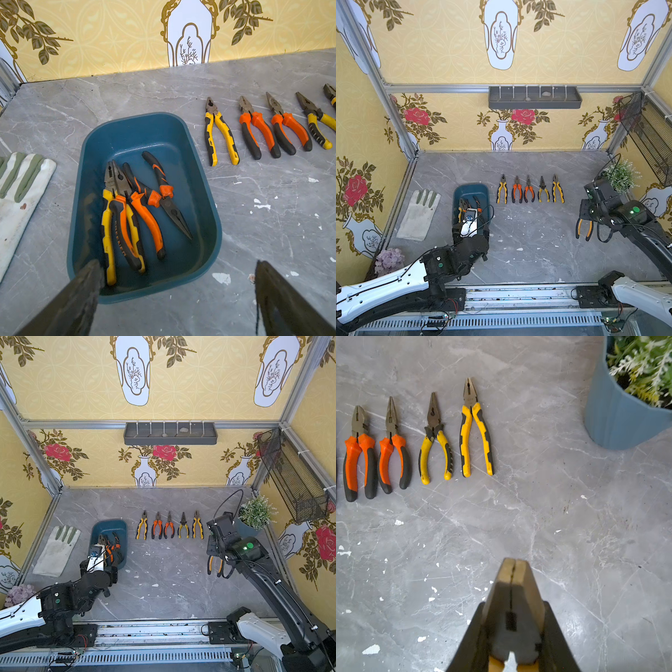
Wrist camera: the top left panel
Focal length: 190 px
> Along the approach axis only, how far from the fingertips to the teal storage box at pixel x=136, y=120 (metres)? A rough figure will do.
The teal storage box at pixel x=136, y=120: 0.26 metres.
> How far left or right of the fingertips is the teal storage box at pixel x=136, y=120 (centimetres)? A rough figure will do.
Looks like 6 centimetres to the left.
